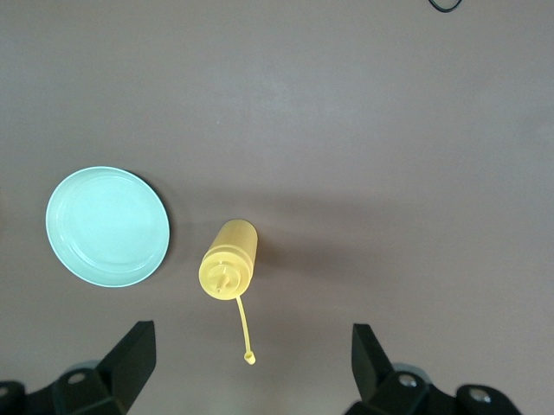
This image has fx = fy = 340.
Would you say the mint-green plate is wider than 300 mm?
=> no
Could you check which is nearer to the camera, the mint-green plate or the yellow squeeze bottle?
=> the yellow squeeze bottle
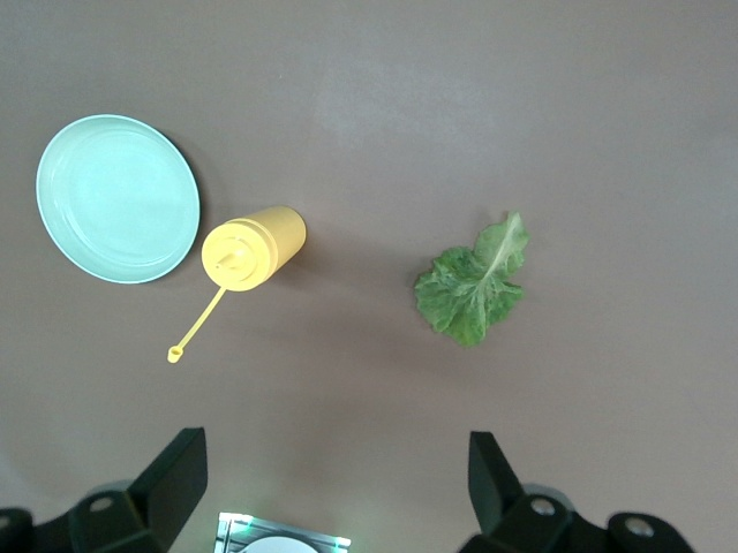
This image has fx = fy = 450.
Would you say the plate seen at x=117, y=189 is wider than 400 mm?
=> no
